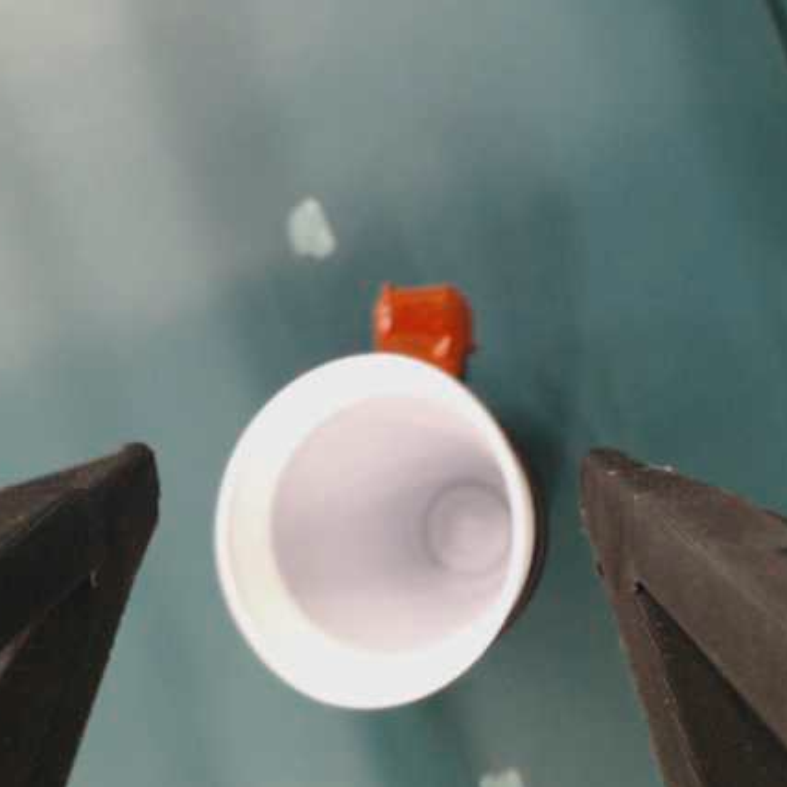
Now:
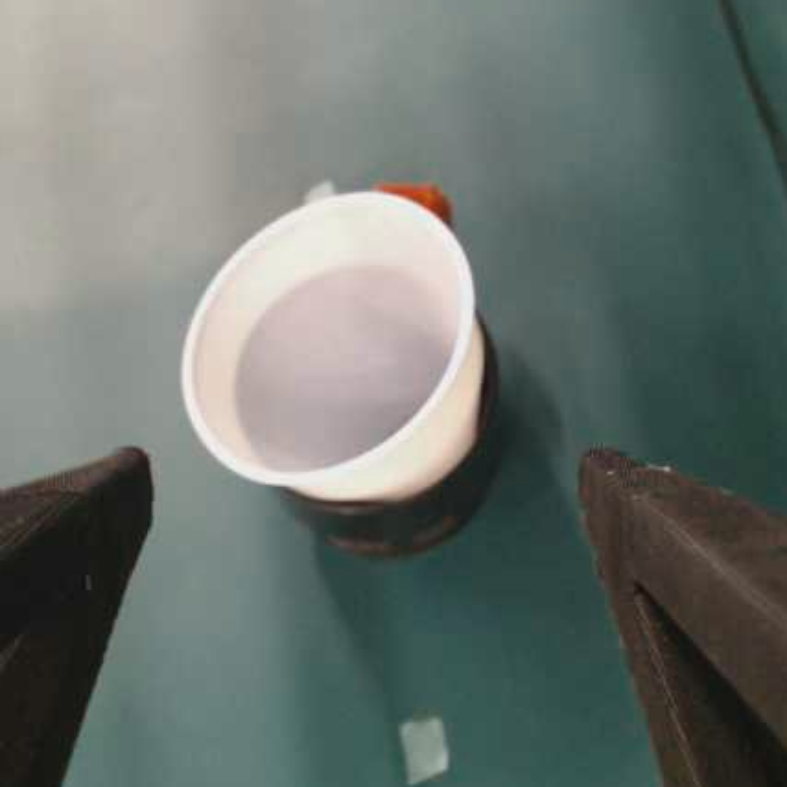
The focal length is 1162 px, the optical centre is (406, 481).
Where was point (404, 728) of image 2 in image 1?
[483, 783]
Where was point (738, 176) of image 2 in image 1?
[765, 143]
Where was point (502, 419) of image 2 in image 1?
[538, 460]
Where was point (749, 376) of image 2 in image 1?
out of view
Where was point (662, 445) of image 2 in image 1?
[705, 471]
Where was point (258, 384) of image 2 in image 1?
[298, 532]
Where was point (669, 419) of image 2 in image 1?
[711, 442]
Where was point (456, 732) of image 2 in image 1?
[532, 781]
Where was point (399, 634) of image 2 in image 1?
[465, 694]
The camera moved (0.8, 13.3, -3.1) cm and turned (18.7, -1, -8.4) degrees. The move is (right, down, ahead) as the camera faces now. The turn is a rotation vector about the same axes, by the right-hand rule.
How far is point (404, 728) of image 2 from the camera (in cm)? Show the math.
Match in image 1: (483, 783)
Lens distortion: small
With the camera's turn undone = (483, 783) rotated by (-18.7, 1, 8.4) degrees = (434, 1254)
Shift in y = 1254 − 728 = 526 px
Pixels from centre = 1254 − 481 = 773 px
Depth = (focal length × move down − pixels from centre × move ahead) ÷ shift = (1162 × 13.3 − 773 × (-3.1)) ÷ 526 = (15454.6 − (-2396.3)) ÷ 526 = 17850.9 ÷ 526 = 33.9 cm
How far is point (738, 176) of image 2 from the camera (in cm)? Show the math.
Match in image 1: (765, 143)
Lens distortion: small
With the camera's turn undone = (765, 143) rotated by (-18.7, 1, 8.4) degrees = (792, 585)
Shift in y = 585 − 176 = 409 px
Pixels from centre = 585 − 481 = 104 px
Depth = (focal length × move down − pixels from centre × move ahead) ÷ shift = (1162 × 13.3 − 104 × (-3.1)) ÷ 409 = (15454.6 − (-322.4)) ÷ 409 = 15777 ÷ 409 = 38.6 cm
